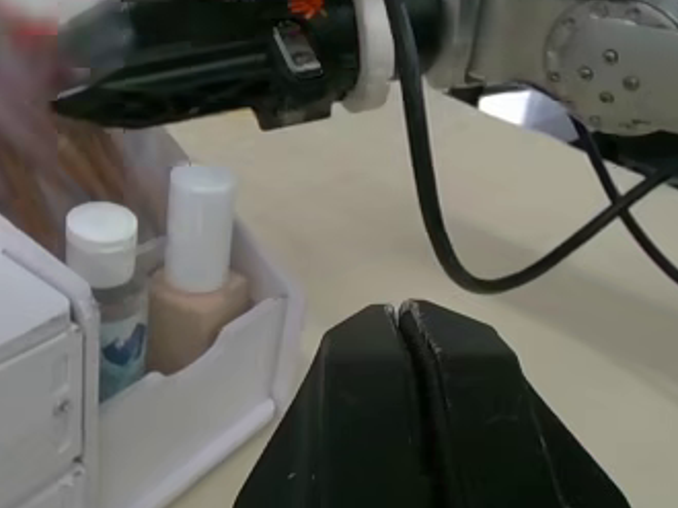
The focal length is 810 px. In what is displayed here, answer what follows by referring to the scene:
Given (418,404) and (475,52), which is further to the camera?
(475,52)

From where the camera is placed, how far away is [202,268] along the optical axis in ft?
0.980

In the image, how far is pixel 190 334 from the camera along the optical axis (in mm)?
306

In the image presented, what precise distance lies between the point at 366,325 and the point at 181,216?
0.694 ft

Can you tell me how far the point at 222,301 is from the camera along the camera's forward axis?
30.9 centimetres

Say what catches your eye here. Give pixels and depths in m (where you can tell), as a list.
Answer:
- beige bottle (198, 286): 0.303 m
- clear bottle (107, 305)

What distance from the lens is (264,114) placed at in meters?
0.309

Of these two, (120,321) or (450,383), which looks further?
(120,321)

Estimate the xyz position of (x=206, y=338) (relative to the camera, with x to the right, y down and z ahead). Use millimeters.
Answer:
(-51, 32, 308)

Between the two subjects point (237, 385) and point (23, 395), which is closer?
point (23, 395)

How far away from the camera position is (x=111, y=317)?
0.269m

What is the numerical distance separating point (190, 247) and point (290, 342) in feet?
0.227

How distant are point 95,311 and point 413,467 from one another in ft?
0.573

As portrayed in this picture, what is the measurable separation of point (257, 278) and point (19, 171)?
0.100 meters

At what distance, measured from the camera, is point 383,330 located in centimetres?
8.6

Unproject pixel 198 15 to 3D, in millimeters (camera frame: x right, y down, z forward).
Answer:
(-49, -83, 281)

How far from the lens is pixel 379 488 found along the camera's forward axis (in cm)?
6.3

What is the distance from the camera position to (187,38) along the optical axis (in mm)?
278
